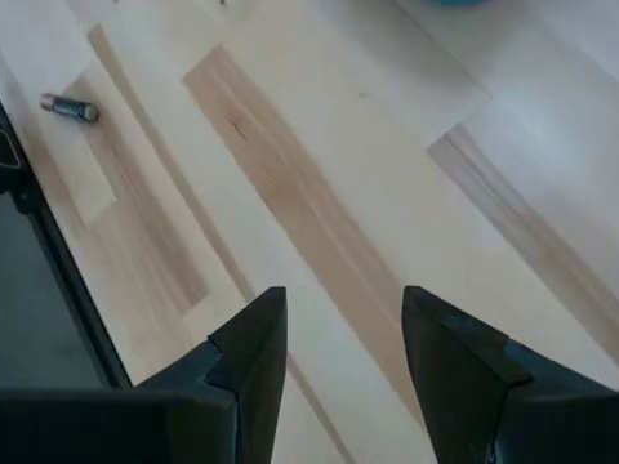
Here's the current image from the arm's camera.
What depth does the camera see the spot at pixel x=227, y=267 at?
=> 10.1 inches.
Depth reading at the spot at pixel x=316, y=425?
=> 8.8 inches.
Checking: how far is the spot at pixel x=401, y=53 from my camera right now?
=> 9.5 inches.
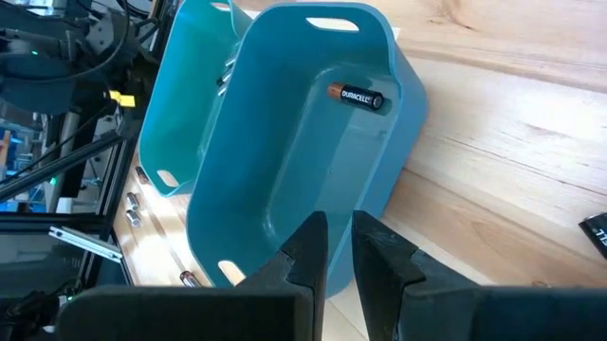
What depth does the camera see the spot at pixel x=433, y=136 at?
=> 8.1 inches.
Depth reading at the spot at pixel x=382, y=82?
=> 9.4 inches.
Checking: how far is the spot at pixel x=444, y=180 from my camera right now?
=> 7.8 inches.
